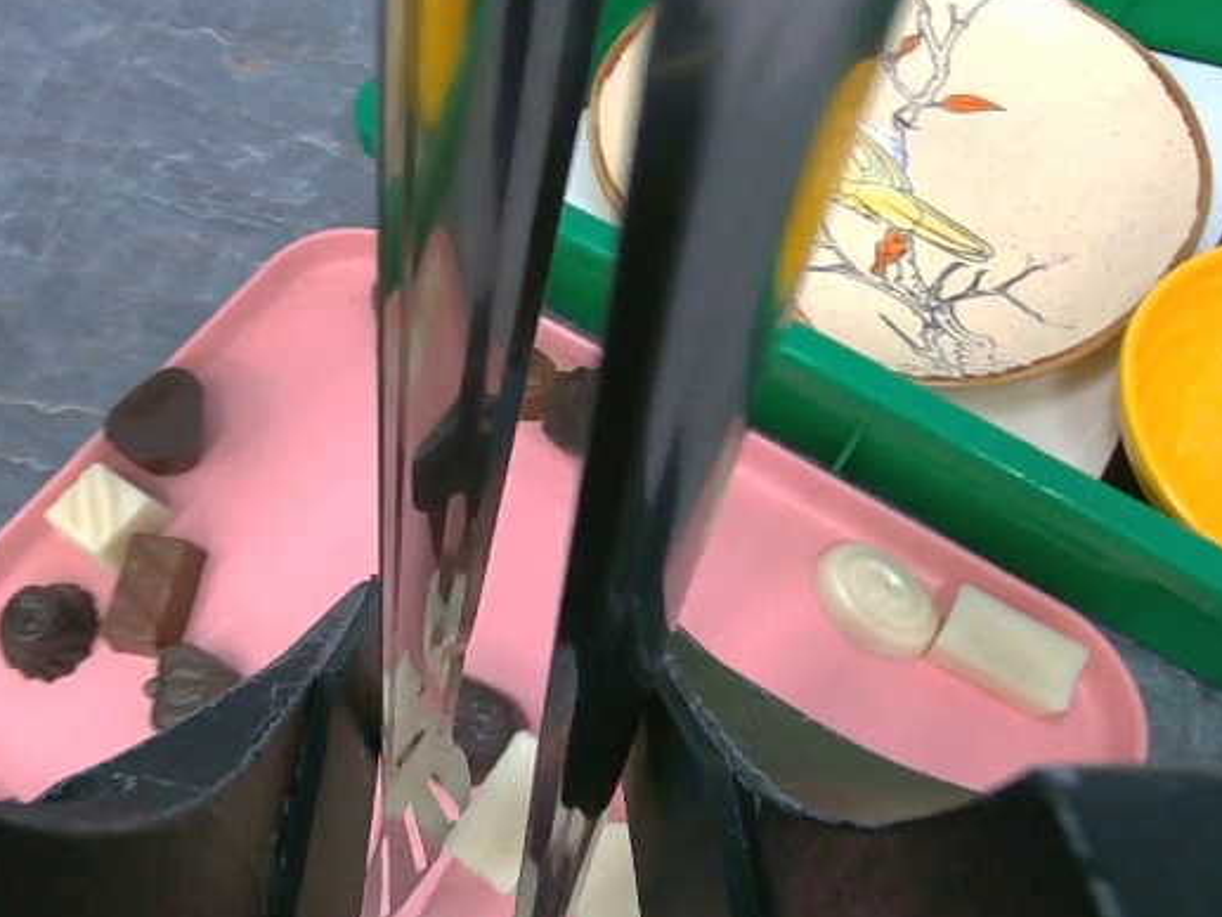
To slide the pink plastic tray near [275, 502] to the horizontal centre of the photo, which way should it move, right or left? right
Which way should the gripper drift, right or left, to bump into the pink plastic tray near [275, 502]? left
